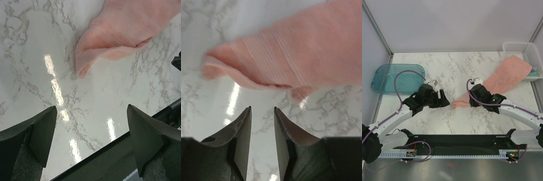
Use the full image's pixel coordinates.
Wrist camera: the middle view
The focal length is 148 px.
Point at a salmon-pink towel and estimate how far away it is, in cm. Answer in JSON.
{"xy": [313, 49], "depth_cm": 19.3}
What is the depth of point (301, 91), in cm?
23.5
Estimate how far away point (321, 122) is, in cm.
24.2
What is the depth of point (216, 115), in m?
0.271
